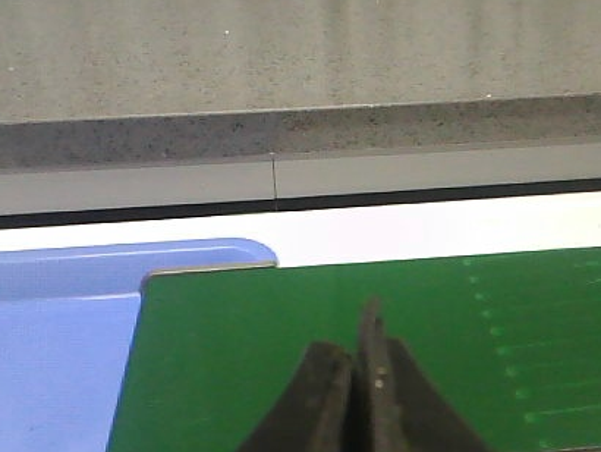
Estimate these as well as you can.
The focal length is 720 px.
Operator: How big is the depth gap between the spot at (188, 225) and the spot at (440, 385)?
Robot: 255 millimetres
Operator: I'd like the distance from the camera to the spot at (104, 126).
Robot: 568 millimetres
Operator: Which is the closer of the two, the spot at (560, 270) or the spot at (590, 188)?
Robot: the spot at (560, 270)
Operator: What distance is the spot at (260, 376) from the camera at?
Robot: 361 millimetres
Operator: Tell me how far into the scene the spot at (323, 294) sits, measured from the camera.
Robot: 413 millimetres
